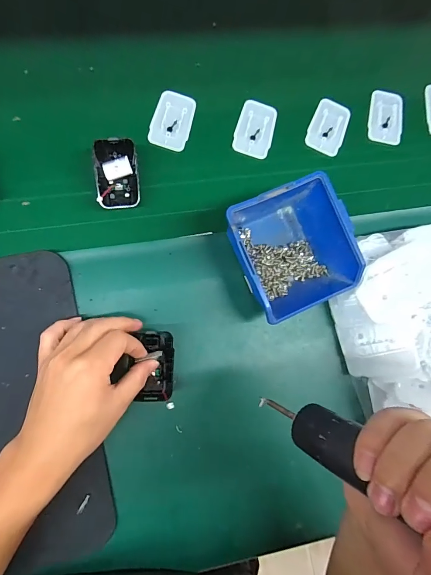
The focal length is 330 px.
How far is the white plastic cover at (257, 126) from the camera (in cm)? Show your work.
Endpoints: (264, 104), (247, 156)
True span ≈ 6.6 cm
Span in the image = √((264 − 247)² + (156 − 104)²) = 55 px
Distance from the camera = focal length × true span ÷ span in the image = 330 × 6.6 ÷ 55 = 39.6 cm
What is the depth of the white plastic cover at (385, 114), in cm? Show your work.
Endpoints: (384, 91), (384, 144)
True span ≈ 6.8 cm
Span in the image = 144 − 91 = 53 px
Distance from the camera = focal length × true span ÷ span in the image = 330 × 6.8 ÷ 53 = 42.3 cm
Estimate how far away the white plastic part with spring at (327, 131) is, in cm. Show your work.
Endpoints: (338, 103), (317, 151)
True span ≈ 6.5 cm
Span in the image = √((338 − 317)² + (151 − 103)²) = 52 px
Distance from the camera = focal length × true span ÷ span in the image = 330 × 6.5 ÷ 52 = 41.2 cm
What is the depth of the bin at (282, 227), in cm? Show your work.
Endpoints: (273, 188), (319, 302)
True span ≈ 13.1 cm
Span in the image = √((319 − 273)² + (302 − 188)²) = 123 px
Distance from the camera = focal length × true span ÷ span in the image = 330 × 13.1 ÷ 123 = 35.1 cm
